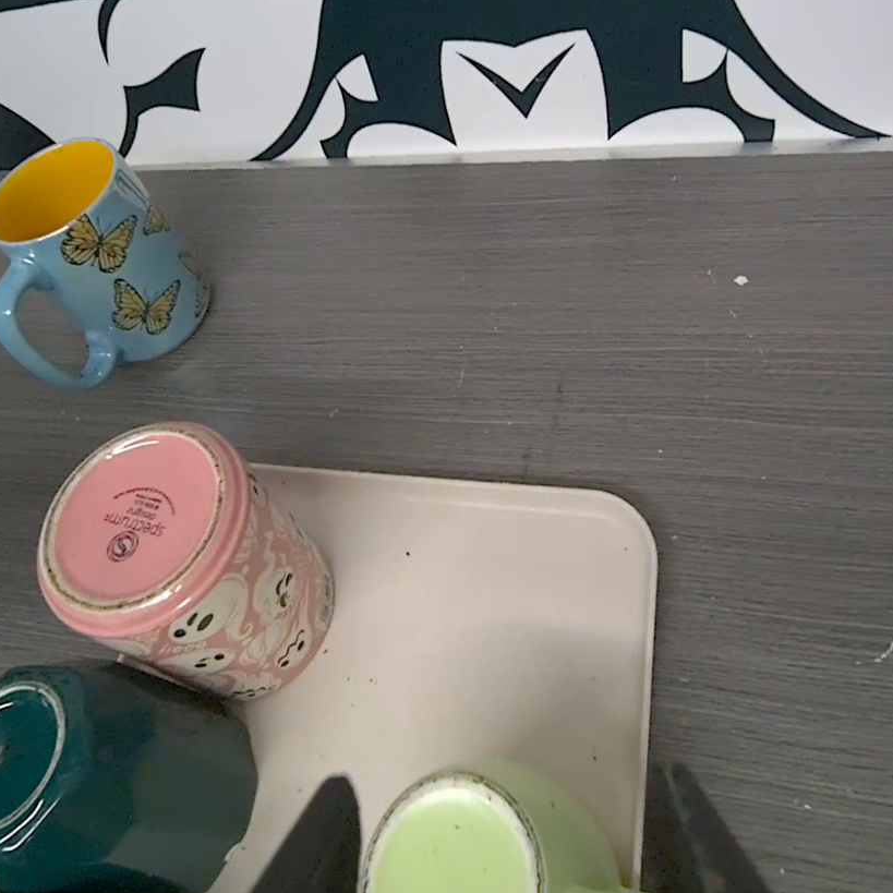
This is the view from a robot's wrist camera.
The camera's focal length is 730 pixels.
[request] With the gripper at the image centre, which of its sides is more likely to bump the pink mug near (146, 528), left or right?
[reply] left
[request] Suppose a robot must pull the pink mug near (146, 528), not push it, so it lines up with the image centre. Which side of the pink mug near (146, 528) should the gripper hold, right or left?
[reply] right
